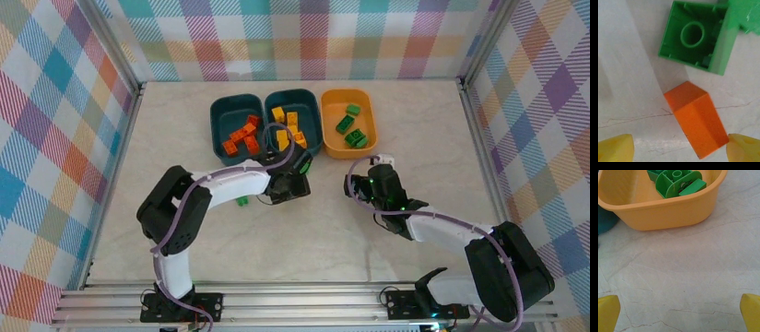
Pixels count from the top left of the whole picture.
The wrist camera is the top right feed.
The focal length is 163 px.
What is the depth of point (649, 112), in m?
0.104
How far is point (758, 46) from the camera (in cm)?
11.6
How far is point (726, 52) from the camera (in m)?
0.088
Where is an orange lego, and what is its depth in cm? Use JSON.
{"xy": [695, 119], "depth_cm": 7.8}
